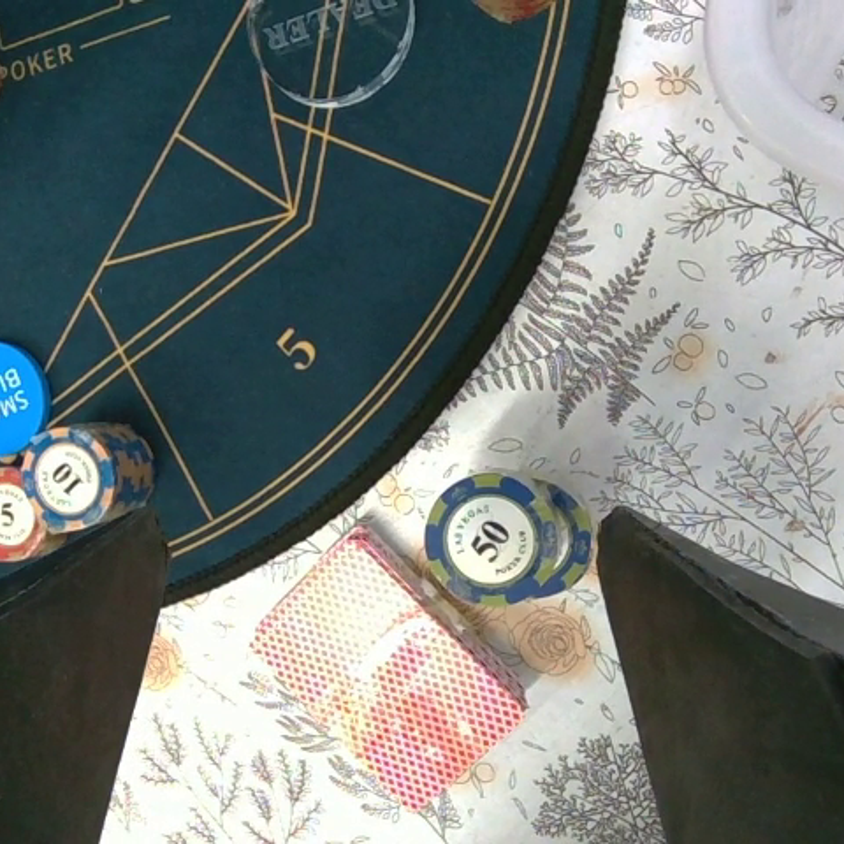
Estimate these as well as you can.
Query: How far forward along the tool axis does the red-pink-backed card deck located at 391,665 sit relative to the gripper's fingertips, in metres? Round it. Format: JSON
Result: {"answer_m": 0.03}
